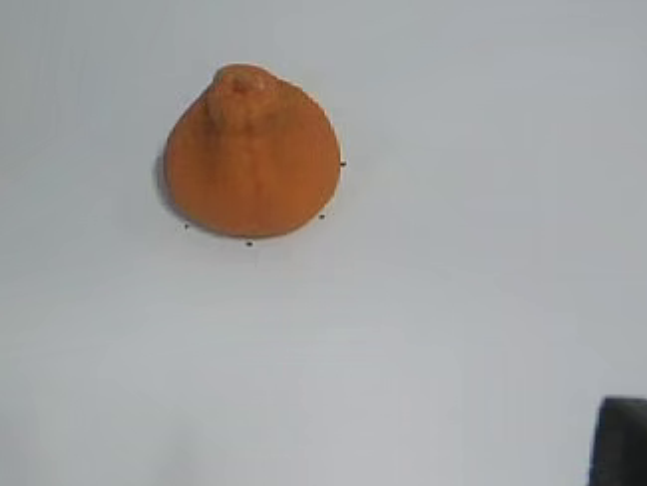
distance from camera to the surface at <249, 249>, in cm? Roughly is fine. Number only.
47
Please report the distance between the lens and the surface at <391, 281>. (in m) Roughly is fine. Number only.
0.46
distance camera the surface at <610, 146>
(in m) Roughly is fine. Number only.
0.51
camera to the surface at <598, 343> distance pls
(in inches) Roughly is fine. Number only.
17
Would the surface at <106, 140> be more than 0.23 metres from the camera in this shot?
Yes.
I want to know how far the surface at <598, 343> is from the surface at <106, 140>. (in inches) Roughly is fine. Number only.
10
